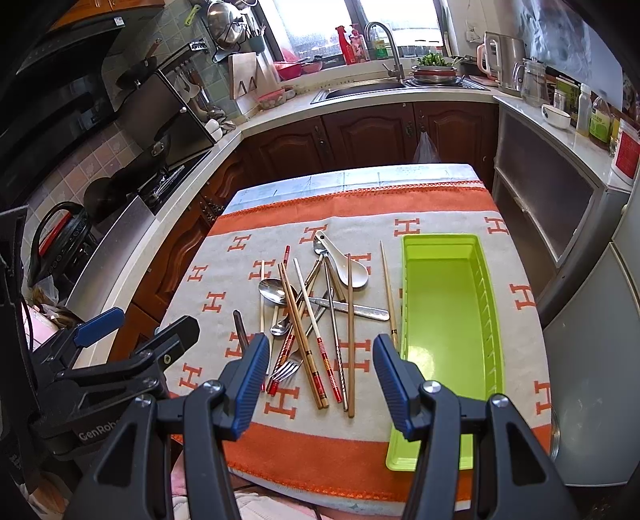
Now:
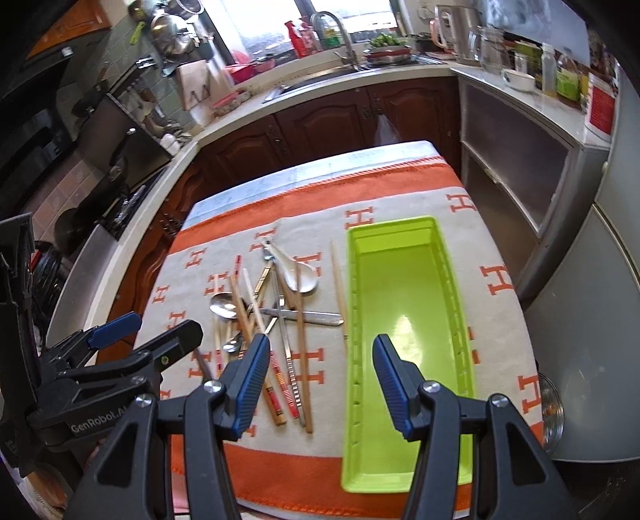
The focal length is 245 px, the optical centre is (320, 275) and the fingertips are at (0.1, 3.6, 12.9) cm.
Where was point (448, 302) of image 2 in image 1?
[482, 311]
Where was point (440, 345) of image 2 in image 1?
[473, 348]
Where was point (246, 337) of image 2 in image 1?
[294, 323]
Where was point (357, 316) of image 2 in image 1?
[406, 313]
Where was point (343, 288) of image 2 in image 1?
[391, 288]
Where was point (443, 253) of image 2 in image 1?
[482, 267]
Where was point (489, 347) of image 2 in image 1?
[512, 354]
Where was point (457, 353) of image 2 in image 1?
[487, 355]
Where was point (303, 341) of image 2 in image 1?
[352, 332]
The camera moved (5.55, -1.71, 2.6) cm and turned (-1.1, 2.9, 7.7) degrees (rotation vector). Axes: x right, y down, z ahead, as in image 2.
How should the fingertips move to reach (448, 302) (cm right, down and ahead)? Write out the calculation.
Match in image 1: (482, 311)
Lens distortion: too large to triangulate
Depth by eye ≈ 24.6 cm
Right of the camera ≈ 14.3 cm
Down from the camera ≈ 3.0 cm
Offset = (right, down, depth) - fingertips = (14.3, 3.0, 24.6) - (0.1, 3.6, 12.9) = (14.2, -0.6, 11.7) cm
Between the fingers? no
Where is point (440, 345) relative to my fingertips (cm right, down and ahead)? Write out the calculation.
Match in image 1: (473, 348)
Lens distortion: too large to triangulate
Depth by eye ≈ 23.6 cm
Right of the camera ≈ 13.0 cm
Down from the camera ≈ 7.6 cm
Offset = (right, down, depth) - fingertips = (13.0, 7.6, 23.6) - (0.1, 3.6, 12.9) = (12.9, 4.0, 10.7) cm
Between the fingers? no
